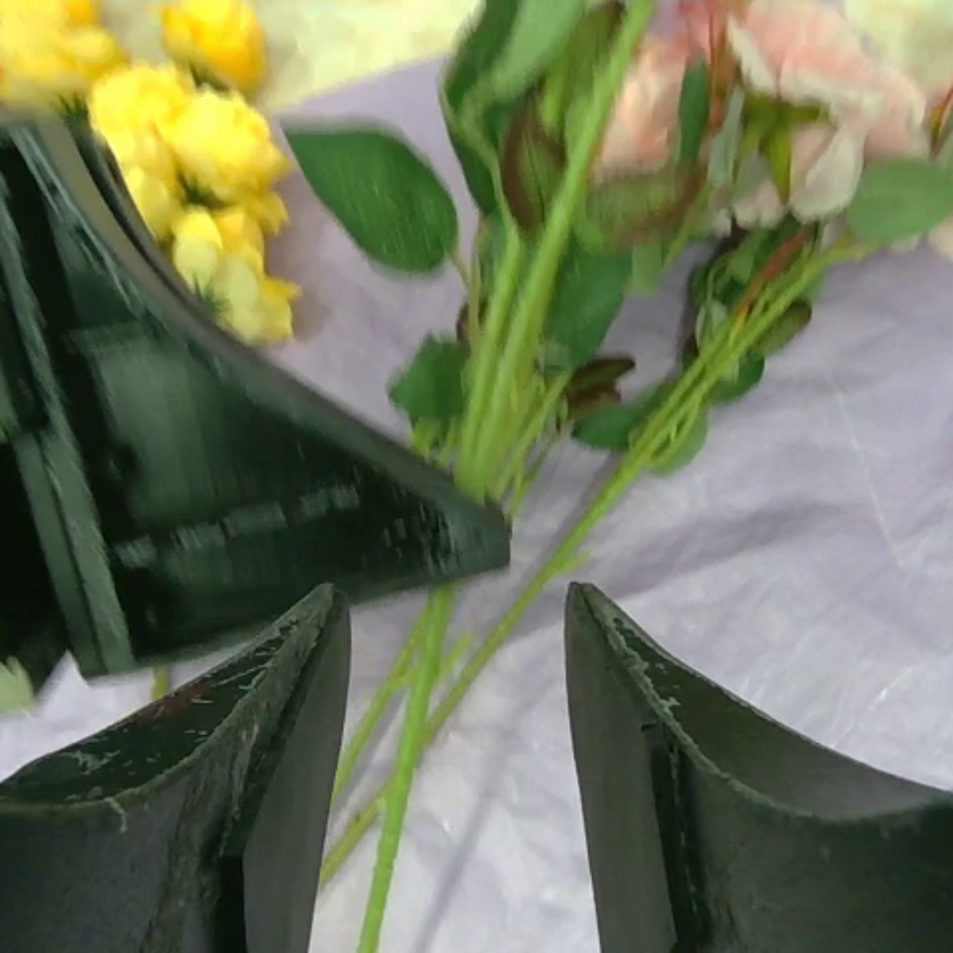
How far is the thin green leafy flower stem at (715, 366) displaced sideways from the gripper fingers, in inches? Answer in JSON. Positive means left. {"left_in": -3.7}
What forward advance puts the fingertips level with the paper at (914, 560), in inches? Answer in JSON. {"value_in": 4.0}
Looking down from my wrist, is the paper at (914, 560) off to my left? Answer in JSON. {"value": false}
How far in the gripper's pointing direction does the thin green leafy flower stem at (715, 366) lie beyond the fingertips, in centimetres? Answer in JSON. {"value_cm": 16.2}
